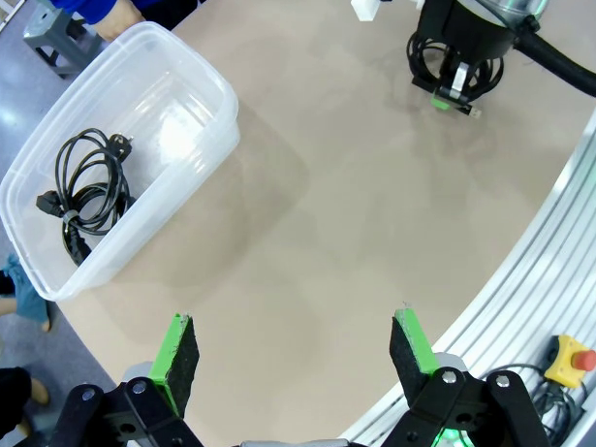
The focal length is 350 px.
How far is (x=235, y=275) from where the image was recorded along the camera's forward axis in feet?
1.41

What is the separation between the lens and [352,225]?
425 millimetres

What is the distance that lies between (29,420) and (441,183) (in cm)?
229.0

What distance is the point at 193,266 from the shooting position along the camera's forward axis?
438 mm

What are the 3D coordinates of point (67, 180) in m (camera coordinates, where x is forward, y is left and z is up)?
(0.447, 0.347, 0.066)

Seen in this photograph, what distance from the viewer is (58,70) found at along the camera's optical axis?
1497mm

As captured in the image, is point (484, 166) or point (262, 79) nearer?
point (484, 166)

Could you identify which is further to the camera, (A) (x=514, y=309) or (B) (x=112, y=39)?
(B) (x=112, y=39)

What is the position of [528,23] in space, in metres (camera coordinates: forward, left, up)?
(0.204, -0.185, 0.160)

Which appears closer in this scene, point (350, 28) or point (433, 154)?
point (433, 154)

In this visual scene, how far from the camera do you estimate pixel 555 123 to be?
16.17 inches

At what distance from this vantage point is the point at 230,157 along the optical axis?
17.73 inches

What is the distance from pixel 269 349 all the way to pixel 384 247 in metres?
0.19

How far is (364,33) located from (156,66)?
0.30 metres

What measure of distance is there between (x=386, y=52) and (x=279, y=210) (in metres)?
0.27

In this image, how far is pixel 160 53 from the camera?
41.0 cm

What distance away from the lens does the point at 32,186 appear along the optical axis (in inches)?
15.96
